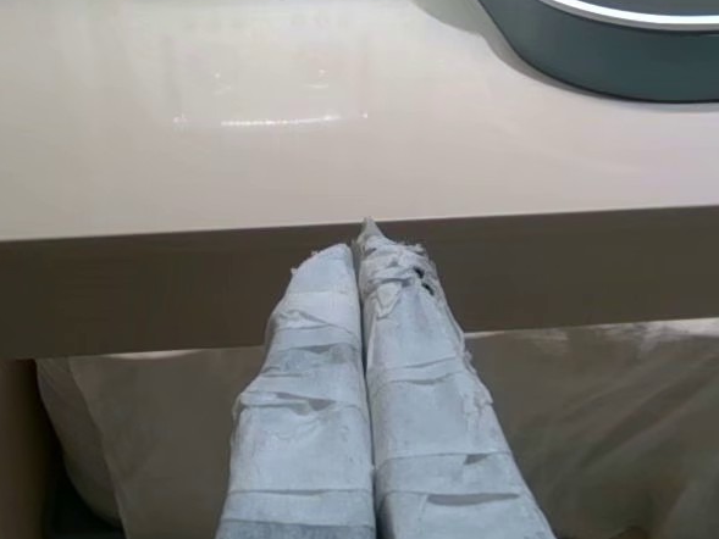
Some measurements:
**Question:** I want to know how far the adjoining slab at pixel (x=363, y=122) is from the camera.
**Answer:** About 0.537 metres.

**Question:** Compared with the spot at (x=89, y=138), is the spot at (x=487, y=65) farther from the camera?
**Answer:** Yes.

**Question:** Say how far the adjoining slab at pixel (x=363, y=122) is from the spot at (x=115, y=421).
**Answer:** About 0.346 metres.

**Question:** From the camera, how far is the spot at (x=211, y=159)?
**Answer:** About 0.494 metres.

